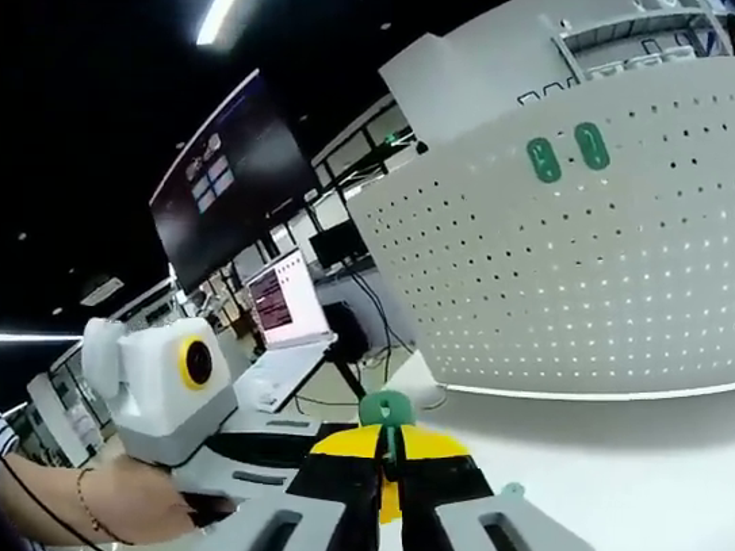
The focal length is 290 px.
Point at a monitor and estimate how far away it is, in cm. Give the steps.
Pixel: (340, 243)
Endpoints: (330, 227), (344, 258)
Size in the image = sqrt((344 - 330)**2 + (258 - 227)**2) = 34 px
True size ~ 35.1 cm
Depth = focal length * true size / size in the image = 290 * 35.1 / 34 = 299.4 cm
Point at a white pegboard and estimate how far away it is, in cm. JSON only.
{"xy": [581, 270], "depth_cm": 25.1}
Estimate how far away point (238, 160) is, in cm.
52.9
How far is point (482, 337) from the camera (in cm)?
39.0
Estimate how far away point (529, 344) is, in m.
0.341
